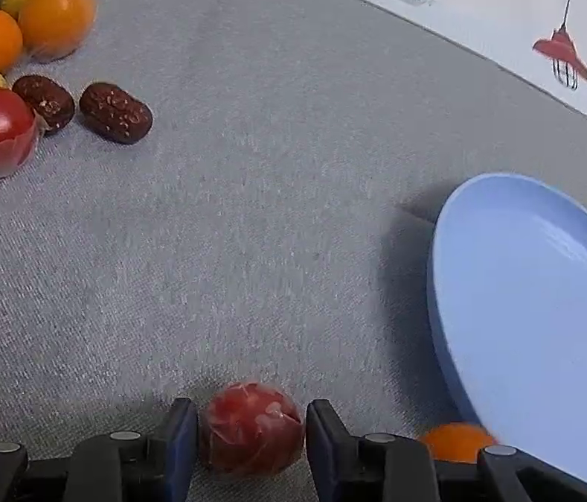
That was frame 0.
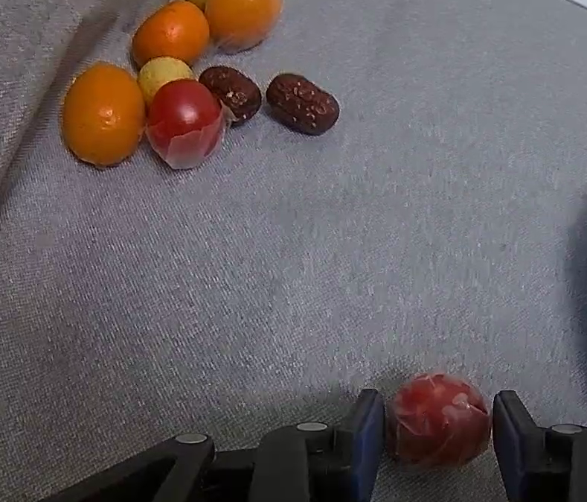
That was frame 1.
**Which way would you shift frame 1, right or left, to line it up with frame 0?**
left

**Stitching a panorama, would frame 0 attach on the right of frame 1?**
yes

